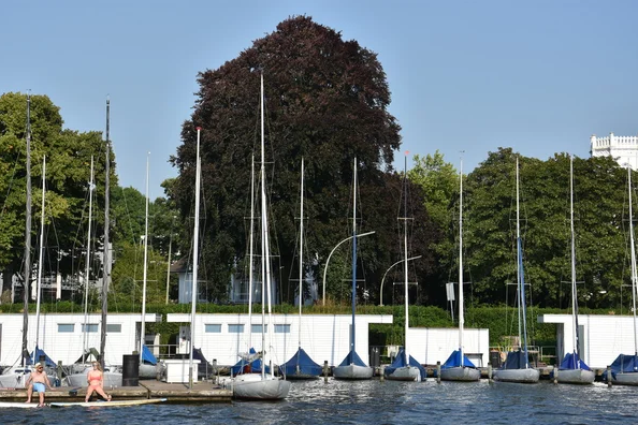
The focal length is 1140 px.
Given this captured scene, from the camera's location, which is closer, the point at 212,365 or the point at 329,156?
the point at 212,365

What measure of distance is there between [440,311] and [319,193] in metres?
11.6

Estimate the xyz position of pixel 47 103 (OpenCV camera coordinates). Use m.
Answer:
(-18.71, -7.52, 78.55)

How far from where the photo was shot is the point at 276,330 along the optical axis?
220 ft

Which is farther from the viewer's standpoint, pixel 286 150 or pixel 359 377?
pixel 286 150

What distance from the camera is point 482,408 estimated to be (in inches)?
1881

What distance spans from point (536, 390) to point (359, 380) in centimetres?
981

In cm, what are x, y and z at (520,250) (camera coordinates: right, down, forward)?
(1189, 225, 6726)

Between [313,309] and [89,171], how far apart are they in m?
20.2

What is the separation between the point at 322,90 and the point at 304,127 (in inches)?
185

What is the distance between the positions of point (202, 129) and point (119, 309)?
1420 cm

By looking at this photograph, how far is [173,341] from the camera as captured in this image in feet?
240

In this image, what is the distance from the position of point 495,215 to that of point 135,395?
1592 inches

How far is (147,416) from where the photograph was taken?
41112 millimetres

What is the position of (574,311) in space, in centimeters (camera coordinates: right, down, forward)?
(1424, 555, 6360)

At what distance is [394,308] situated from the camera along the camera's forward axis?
237 ft

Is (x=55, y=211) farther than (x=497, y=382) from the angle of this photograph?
Yes

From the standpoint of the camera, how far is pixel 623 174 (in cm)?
7790

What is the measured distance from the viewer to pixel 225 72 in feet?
257

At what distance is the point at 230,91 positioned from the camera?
247ft

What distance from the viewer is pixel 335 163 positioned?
72.7 metres
